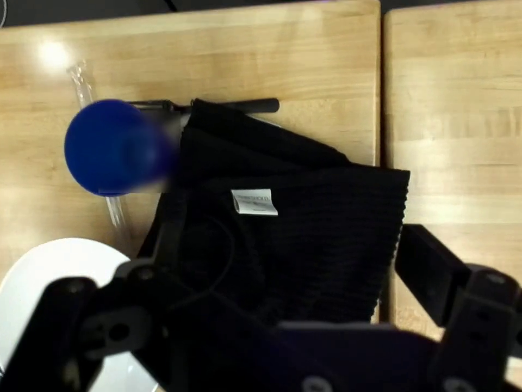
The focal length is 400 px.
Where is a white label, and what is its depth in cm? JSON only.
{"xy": [253, 199], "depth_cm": 38.5}
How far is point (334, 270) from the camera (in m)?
0.369
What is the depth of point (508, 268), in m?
0.361
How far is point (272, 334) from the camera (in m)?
0.085
